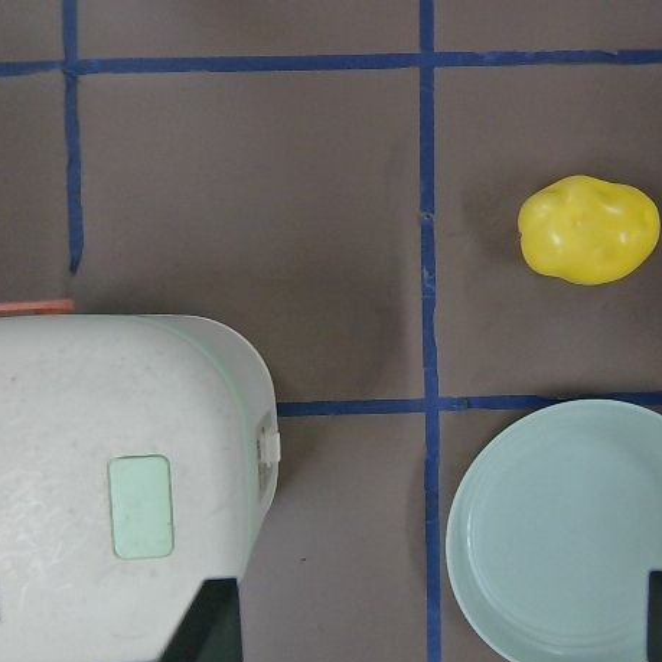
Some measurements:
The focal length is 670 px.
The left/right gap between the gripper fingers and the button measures 12.1 centimeters to the left.
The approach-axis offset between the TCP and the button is 13.0 centimeters.
